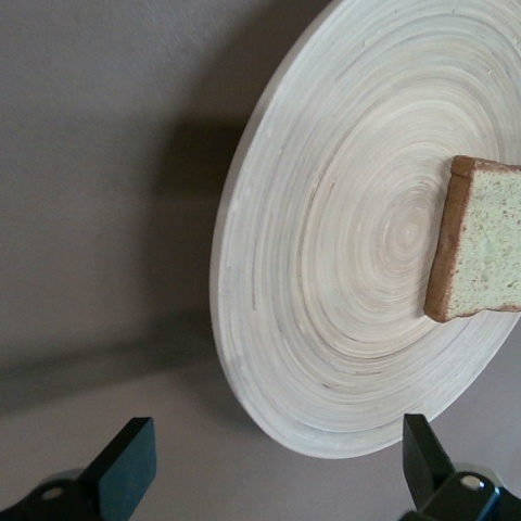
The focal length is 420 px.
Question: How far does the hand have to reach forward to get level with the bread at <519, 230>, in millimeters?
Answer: Looks like 146 mm.

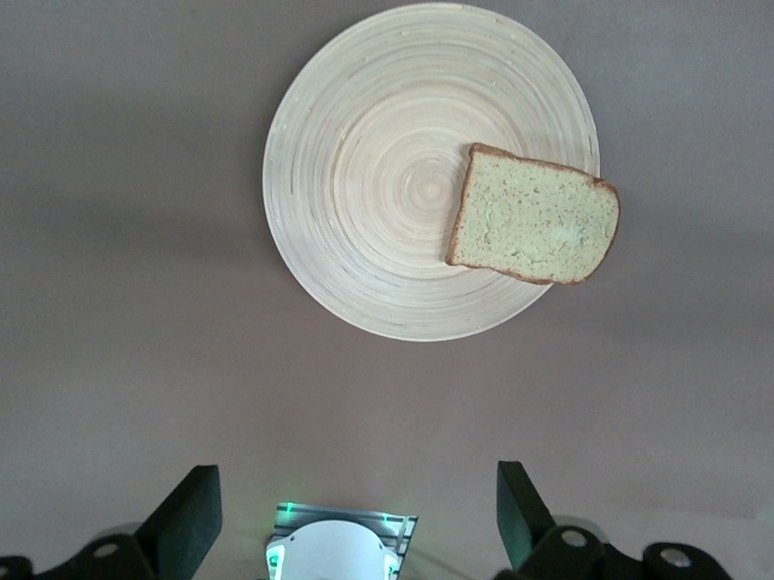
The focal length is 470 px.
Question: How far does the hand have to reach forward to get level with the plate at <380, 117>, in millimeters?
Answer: Looks like 272 mm.

